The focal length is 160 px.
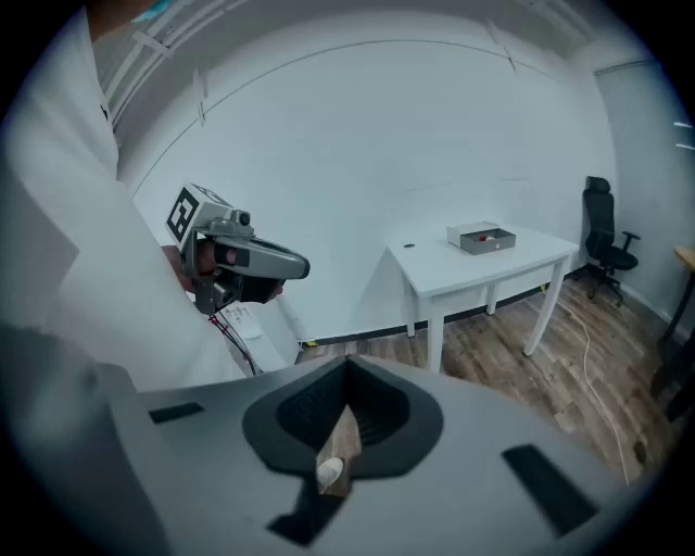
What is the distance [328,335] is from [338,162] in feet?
4.02

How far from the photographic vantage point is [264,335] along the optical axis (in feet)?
3.20

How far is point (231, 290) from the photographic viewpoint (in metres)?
0.18

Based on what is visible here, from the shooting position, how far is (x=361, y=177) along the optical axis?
82.8 centimetres

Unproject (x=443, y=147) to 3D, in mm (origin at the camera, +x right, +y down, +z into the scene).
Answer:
(530, -721, 695)

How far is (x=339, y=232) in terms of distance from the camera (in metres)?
0.96

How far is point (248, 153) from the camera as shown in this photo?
0.80 metres

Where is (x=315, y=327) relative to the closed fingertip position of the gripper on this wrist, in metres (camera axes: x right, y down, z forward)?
(-0.260, 0.360, 1.171)

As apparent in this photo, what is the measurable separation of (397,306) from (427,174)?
2.840ft

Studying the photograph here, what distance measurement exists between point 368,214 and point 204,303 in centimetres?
88.2

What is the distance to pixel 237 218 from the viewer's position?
0.18m

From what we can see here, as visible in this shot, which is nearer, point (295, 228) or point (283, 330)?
point (295, 228)

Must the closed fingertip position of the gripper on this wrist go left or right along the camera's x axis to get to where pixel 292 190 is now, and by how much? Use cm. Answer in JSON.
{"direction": "left", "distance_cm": 32.7}

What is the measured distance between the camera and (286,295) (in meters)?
1.18

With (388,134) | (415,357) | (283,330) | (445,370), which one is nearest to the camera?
(388,134)

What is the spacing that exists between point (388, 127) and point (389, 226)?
0.56m

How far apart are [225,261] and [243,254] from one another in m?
0.03

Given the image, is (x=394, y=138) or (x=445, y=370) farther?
(x=445, y=370)

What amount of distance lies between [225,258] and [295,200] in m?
0.89

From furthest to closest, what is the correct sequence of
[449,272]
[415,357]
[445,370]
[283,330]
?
1. [283,330]
2. [415,357]
3. [445,370]
4. [449,272]

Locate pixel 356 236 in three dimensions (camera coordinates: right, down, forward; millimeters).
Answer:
(49, -241, 961)

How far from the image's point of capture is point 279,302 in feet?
3.97

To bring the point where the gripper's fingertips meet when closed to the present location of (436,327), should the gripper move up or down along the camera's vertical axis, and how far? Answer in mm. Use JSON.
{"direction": "down", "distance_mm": 134}

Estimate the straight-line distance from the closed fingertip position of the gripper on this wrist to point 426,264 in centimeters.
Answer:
60.0

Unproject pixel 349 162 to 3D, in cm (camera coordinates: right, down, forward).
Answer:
(0.4, -63.1, 79.9)

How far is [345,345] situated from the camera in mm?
1280
